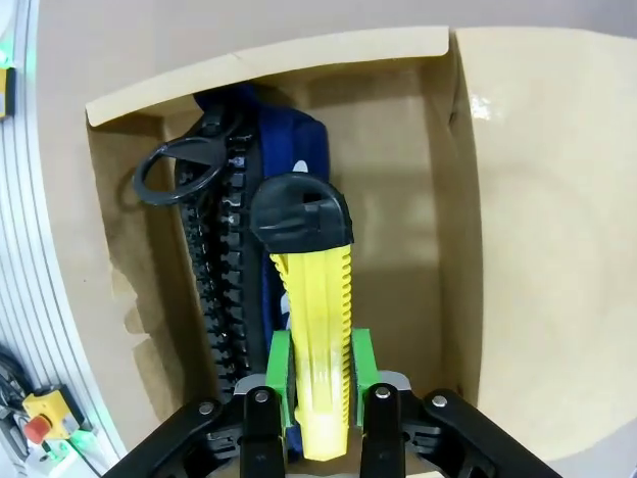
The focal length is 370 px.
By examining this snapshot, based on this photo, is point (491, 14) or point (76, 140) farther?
point (76, 140)

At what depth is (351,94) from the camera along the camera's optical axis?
0.734ft

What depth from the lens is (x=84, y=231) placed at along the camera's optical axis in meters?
0.26

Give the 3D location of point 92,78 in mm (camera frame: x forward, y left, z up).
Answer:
(235, 178, 128)

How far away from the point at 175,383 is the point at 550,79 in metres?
0.27

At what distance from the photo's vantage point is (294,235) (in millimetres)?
121

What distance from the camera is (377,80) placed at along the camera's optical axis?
0.22 m

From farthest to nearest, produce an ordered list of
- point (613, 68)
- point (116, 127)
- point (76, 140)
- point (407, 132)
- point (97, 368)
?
point (97, 368), point (76, 140), point (407, 132), point (116, 127), point (613, 68)

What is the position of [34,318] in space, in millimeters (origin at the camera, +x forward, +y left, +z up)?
(449, 444, -120)

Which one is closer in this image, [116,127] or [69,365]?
[116,127]

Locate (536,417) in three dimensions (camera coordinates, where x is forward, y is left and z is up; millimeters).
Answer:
(165, -122, -98)

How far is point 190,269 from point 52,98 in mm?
195

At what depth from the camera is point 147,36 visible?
22.6 cm

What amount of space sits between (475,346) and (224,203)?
13.9 centimetres

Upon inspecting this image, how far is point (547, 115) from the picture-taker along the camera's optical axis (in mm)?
133

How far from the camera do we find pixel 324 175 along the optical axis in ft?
0.72

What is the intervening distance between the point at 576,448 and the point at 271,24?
0.34 metres

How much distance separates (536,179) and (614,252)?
5.9cm

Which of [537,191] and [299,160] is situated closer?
[537,191]

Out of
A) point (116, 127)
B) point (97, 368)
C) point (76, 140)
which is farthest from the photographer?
point (97, 368)

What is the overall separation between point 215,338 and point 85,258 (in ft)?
0.62

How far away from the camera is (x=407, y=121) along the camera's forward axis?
0.736 ft

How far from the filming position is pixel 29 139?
0.39 metres
